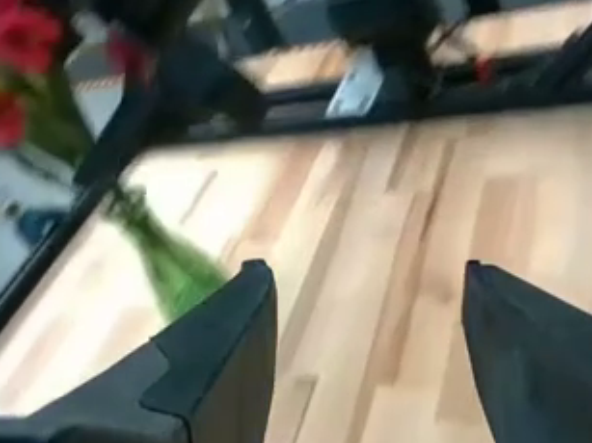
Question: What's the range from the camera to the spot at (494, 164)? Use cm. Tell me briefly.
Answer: 52 cm.

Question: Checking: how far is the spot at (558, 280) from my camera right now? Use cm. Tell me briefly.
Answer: Close to 42 cm.

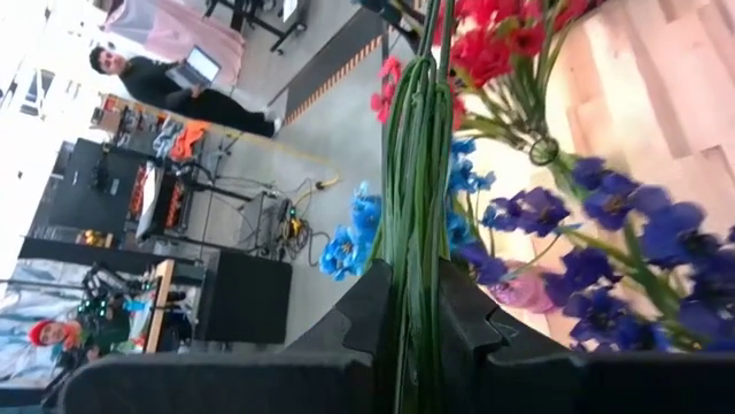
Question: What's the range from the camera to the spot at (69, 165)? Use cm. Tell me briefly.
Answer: 252 cm.

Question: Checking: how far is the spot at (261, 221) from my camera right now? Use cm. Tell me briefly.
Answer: Close to 330 cm.

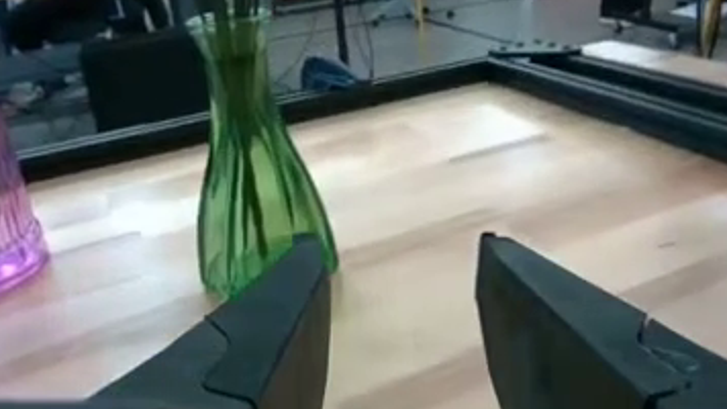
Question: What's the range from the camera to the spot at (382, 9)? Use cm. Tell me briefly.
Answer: 479 cm.

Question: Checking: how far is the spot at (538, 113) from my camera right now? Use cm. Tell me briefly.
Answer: Close to 51 cm.

